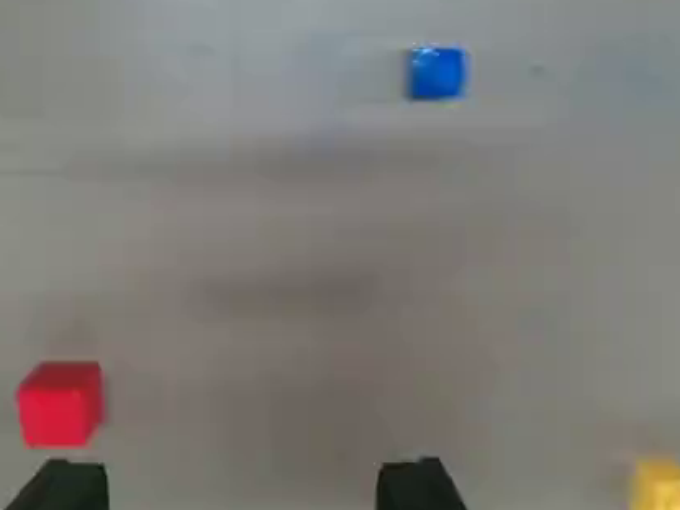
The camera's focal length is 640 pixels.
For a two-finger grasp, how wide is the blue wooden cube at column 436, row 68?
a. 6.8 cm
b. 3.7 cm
b
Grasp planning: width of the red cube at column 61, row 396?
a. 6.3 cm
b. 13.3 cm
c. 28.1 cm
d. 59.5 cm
a
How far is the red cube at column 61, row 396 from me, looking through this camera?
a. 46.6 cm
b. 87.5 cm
a
